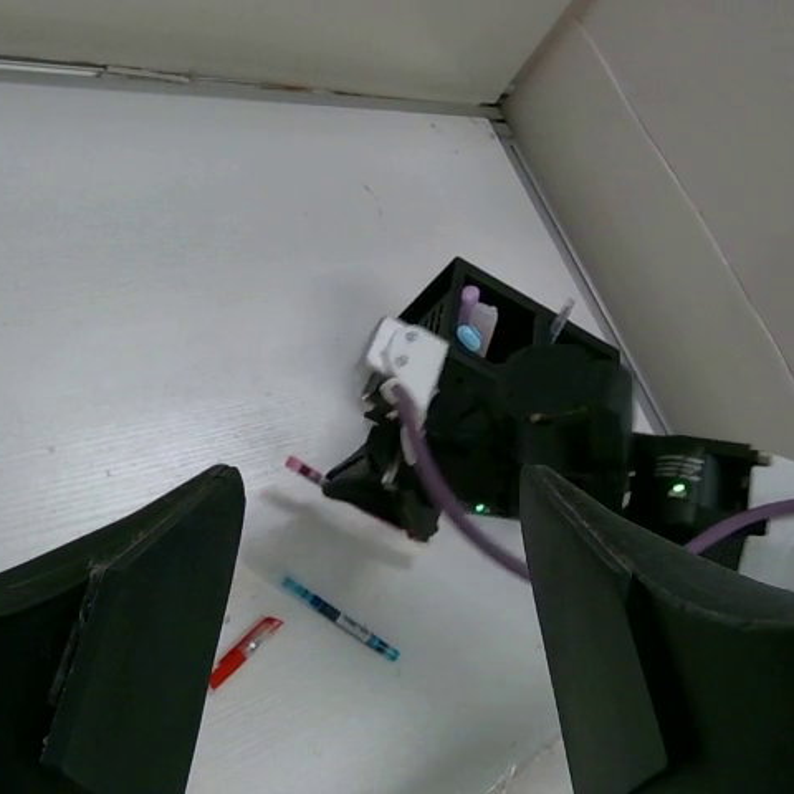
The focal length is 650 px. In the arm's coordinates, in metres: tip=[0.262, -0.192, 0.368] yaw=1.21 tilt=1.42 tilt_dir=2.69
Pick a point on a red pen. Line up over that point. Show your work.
Red pen: pixel (265, 627)
Going straight down, the gripper lands at: (133, 666)
Gap right in the picture ~ 0.085 m
Gap up in the picture ~ 0.032 m
Picture right, in the arm's axes = (cos(yaw), sin(yaw)) = (cos(1.21), sin(1.21)) = (0.353, 0.936)
Picture up, in the arm's axes = (-sin(yaw), cos(yaw)) = (-0.936, 0.353)
Move = gap right * picture right + gap up * picture up = 0.085 * (0.353, 0.936) + 0.032 * (-0.936, 0.353) = (0.000, 0.091) m
Goal = tip + move = (0.262, -0.192) + (0.000, 0.091) = (0.262, -0.101) m
Length of the move = sqrt(0.000**2 + 0.091**2) = 0.091 m
Lined up before the move (within 0.02 m)? 0.091 >= 0.02, so no
